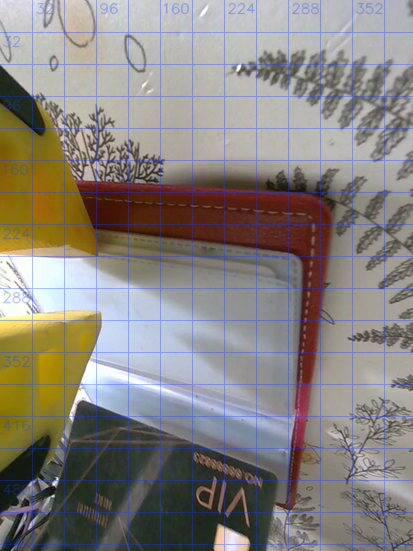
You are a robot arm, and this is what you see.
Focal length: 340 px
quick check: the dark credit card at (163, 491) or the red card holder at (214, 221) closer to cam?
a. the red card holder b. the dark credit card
a

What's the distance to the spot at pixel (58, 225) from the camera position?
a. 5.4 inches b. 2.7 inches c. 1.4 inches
b

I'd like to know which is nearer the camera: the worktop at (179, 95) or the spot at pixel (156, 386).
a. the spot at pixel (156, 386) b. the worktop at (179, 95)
b

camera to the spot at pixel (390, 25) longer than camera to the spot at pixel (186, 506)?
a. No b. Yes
a

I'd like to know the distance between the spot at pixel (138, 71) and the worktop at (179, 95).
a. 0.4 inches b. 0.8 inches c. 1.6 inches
a

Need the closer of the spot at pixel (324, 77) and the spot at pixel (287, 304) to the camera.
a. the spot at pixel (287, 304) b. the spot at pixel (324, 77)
b

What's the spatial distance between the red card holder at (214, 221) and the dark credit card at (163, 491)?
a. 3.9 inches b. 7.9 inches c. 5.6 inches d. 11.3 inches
a

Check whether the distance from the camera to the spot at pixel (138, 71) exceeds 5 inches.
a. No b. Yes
a

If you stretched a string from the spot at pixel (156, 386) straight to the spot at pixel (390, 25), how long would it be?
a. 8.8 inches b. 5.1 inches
b

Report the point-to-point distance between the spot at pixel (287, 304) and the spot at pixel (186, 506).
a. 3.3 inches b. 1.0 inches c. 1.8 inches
a

